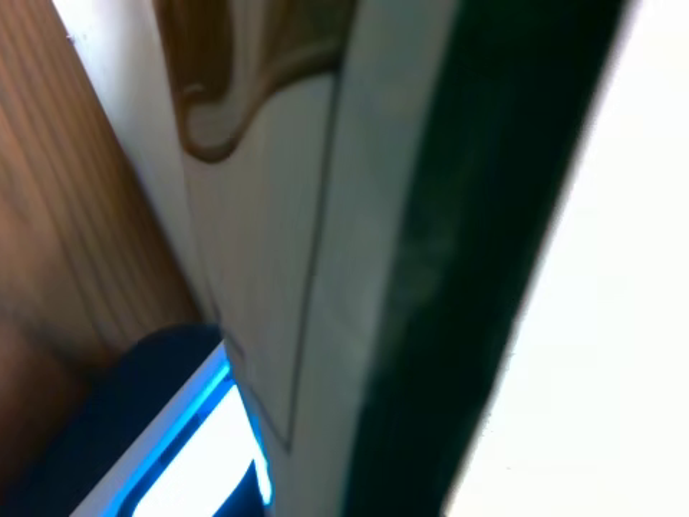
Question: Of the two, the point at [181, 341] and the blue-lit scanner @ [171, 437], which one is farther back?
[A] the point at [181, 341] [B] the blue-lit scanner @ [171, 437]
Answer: A

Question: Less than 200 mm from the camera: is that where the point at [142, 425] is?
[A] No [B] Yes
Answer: B

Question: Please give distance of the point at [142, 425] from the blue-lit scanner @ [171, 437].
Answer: 13 mm

